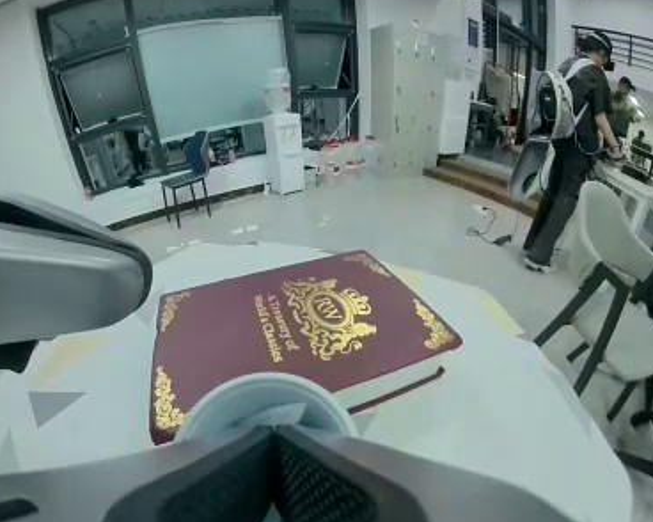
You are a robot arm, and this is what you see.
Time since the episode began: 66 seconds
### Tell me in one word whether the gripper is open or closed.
Closed

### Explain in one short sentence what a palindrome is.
A palindrome is a word or phrase that reads the same forwards and backwards.

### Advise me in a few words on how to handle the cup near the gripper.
Grip the rim gently, keep upright

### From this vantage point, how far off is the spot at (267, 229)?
About 7 ft from the camera.

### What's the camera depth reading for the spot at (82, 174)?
7 ft.

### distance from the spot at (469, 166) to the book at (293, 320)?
About 13 ft, straight-line.

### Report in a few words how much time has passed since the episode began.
66 seconds

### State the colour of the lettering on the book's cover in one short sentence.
The lettering on the cover is gold.

